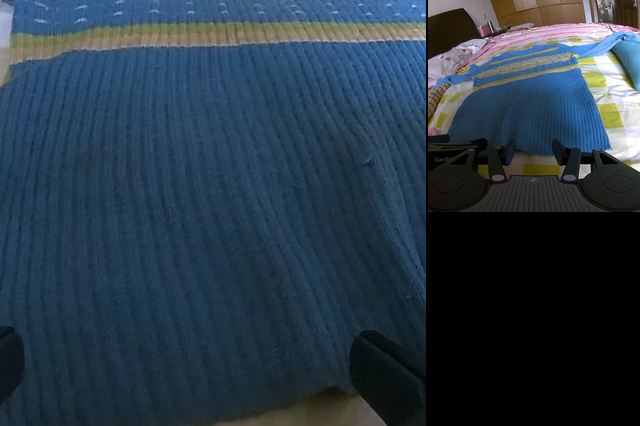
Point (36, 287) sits 179 millimetres from the camera.
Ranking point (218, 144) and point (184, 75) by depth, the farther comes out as point (184, 75).
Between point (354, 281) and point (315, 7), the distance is 205 millimetres.
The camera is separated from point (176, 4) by 308 millimetres.
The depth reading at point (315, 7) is 316 millimetres.
